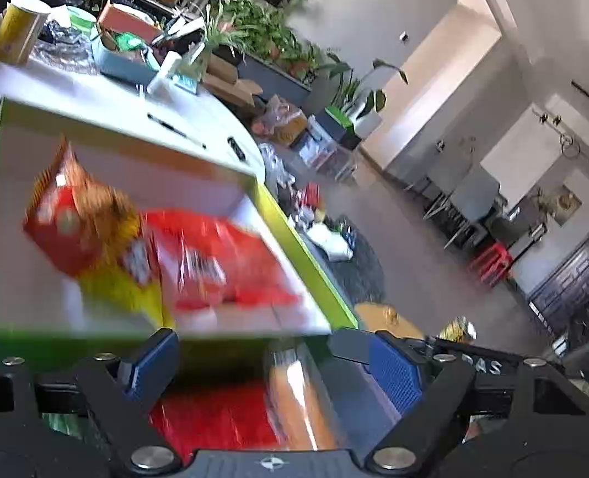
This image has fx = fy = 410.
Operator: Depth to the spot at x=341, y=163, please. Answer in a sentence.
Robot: The z-distance from the camera to the spot at x=341, y=163 is 284.8 centimetres.
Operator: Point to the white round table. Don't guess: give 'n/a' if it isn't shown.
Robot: x=118, y=104
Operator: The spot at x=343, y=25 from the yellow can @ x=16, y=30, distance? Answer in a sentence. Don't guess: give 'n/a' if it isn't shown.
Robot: Taking depth into account, the spot at x=343, y=25 and the yellow can @ x=16, y=30 are 262.9 centimetres apart.
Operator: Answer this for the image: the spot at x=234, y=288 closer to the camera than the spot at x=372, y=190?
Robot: yes
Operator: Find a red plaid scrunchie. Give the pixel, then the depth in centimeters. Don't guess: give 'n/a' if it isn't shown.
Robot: n/a
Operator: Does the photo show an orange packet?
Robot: yes
